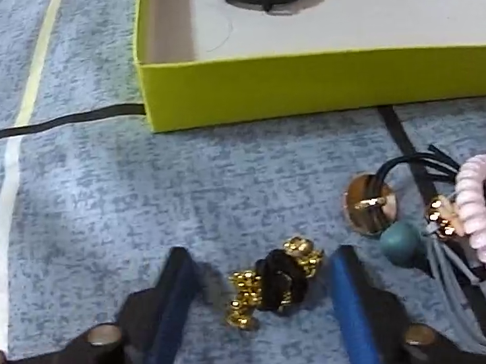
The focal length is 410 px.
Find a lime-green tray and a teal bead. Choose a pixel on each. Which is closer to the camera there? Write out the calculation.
Lime-green tray: pixel (384, 28), depth: about 19.3 cm
Teal bead: pixel (399, 242), depth: about 12.0 cm
Comparison: 12.0 < 19.3
Closer to the camera: teal bead
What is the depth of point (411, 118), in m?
0.159
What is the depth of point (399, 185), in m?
0.140
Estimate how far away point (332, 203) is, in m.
0.136
